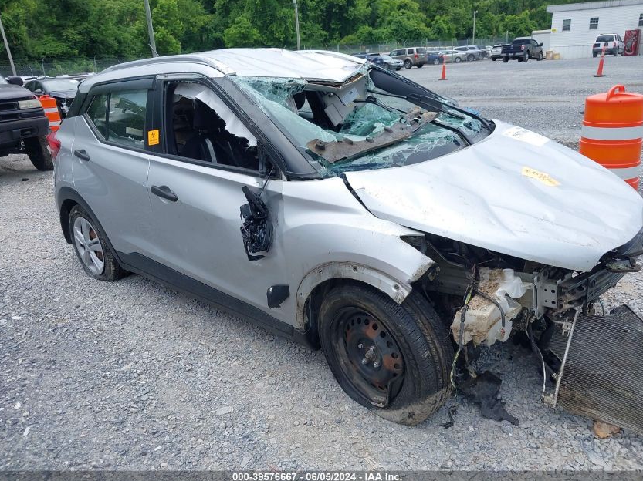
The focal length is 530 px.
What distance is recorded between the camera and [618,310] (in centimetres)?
297

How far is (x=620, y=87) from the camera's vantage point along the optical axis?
456cm

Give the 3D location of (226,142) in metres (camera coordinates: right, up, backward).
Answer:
(-0.65, 0.67, -3.62)

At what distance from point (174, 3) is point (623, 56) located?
40.1 m

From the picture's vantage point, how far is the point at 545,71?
24.5m

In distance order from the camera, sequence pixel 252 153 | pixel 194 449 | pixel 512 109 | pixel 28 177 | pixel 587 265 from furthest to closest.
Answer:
pixel 512 109
pixel 28 177
pixel 252 153
pixel 194 449
pixel 587 265

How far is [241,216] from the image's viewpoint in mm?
2927

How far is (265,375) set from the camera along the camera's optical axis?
328 cm

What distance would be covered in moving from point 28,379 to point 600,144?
4.76 meters

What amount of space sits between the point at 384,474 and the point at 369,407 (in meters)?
0.41

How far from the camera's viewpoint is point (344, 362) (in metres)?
2.89

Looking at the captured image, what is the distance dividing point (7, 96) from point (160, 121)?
21.7 ft

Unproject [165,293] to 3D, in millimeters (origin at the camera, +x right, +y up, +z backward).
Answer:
(-1312, -445, -4459)

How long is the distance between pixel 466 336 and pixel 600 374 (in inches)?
26.7

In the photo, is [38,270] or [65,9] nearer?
[38,270]

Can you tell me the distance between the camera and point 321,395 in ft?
10.0

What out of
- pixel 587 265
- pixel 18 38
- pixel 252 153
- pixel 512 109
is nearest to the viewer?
pixel 587 265

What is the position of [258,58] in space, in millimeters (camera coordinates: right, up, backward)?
(-430, 1254, -3639)

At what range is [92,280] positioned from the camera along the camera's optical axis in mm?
4806

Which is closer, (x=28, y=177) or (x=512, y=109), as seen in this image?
(x=28, y=177)

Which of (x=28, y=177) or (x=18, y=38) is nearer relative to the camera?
(x=28, y=177)

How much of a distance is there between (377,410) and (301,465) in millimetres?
495

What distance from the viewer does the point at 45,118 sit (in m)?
9.16
